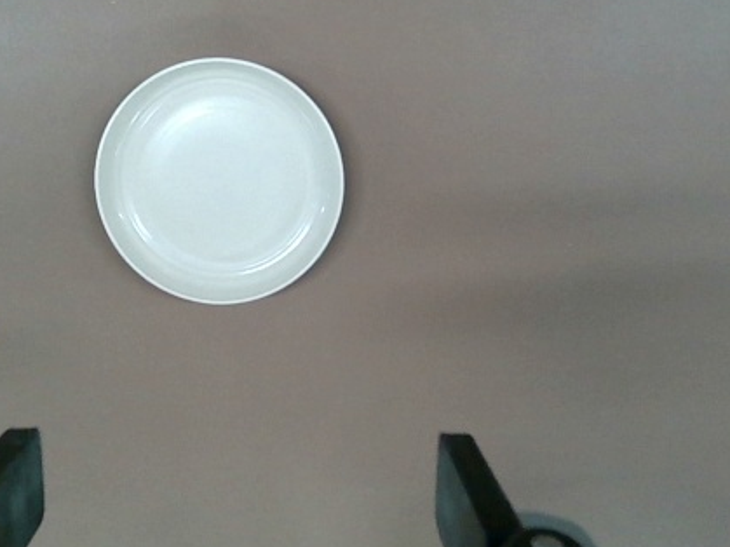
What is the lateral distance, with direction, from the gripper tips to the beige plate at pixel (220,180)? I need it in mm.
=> 43 mm left
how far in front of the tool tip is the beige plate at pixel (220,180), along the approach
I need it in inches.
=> About 15.7 in
